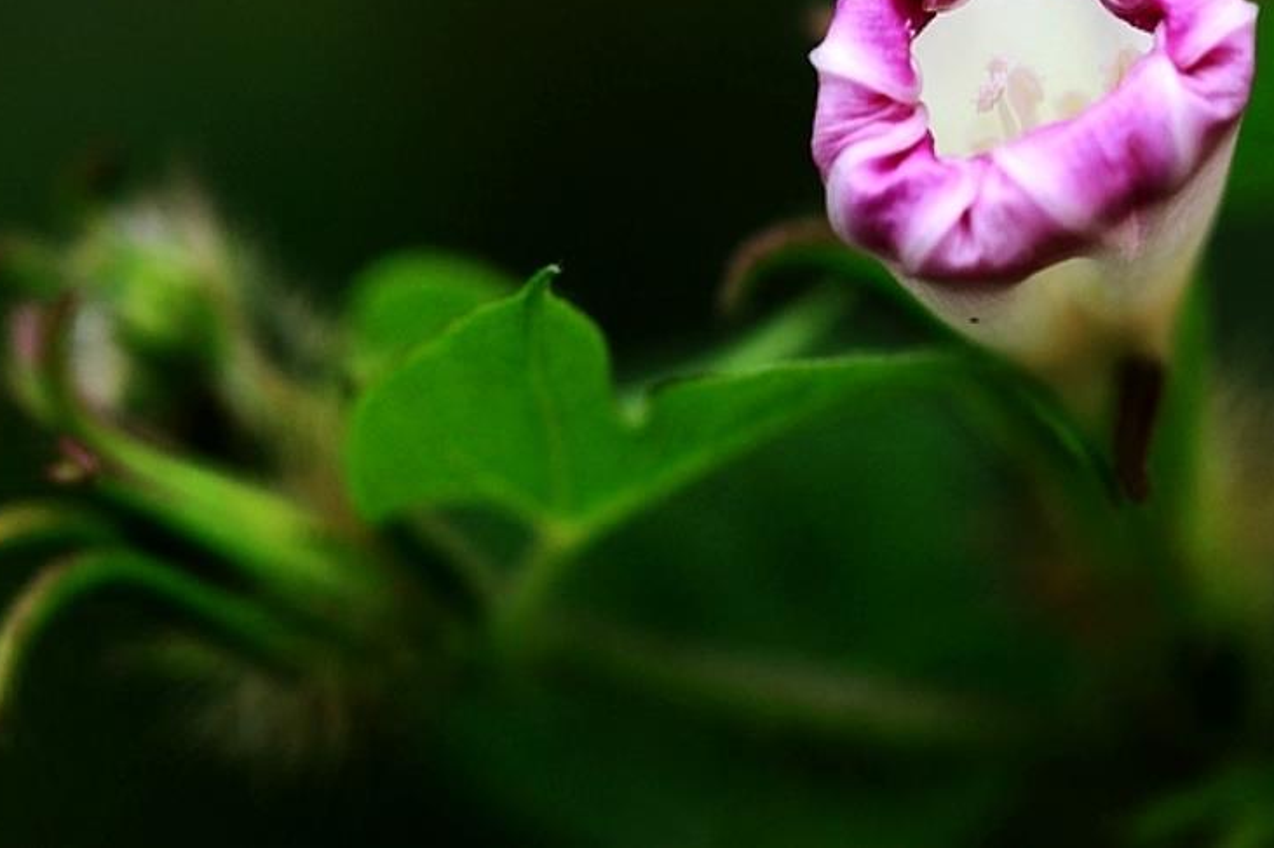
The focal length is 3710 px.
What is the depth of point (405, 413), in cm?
23.7
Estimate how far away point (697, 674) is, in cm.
28.8
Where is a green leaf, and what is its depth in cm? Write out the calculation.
Pixel: (570, 417)
Endpoints: (351, 437), (957, 370)
Span in the image = sqrt((957 - 351)^2 + (437 - 370)^2) = 610 px
Real span: about 3.9 cm
Depth = focal length * real span / span in the image = 3710 * 3.9 / 610 = 23.7 cm
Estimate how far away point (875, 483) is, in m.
0.331
